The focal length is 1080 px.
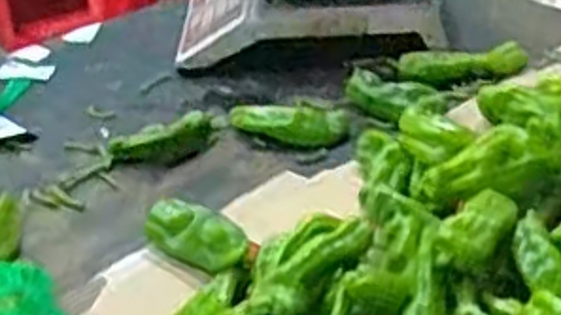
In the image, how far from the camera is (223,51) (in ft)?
4.060

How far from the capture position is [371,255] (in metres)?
0.857

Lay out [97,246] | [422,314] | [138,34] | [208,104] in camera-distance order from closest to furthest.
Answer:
[422,314]
[97,246]
[208,104]
[138,34]

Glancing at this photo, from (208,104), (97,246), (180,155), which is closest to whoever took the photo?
(97,246)

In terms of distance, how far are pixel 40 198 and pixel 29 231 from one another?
0.047 metres

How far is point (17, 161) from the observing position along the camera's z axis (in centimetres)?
112.9

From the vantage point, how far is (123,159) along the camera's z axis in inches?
43.18

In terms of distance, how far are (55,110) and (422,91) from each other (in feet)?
1.329

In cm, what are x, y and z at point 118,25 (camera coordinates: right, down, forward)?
(-21.6, -17.6, 144.6)

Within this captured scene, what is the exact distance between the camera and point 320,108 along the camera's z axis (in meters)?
1.135

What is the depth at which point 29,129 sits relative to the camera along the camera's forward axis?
1.173 metres

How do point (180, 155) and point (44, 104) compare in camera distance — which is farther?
point (44, 104)

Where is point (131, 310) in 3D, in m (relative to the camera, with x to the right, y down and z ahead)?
(-0.123, 0.126, 0.910)

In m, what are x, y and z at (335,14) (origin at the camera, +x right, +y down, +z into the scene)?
(0.064, -0.168, 1.254)

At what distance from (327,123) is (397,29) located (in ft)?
0.682

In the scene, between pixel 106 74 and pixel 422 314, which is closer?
pixel 422 314

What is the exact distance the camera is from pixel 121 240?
0.992m

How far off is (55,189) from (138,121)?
0.154 m

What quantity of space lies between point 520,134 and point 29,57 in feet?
2.246

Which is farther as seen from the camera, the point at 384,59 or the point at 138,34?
the point at 138,34

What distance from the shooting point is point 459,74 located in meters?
1.228

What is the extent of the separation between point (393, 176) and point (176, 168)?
25.0 cm

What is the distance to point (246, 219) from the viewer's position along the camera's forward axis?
99.2 centimetres
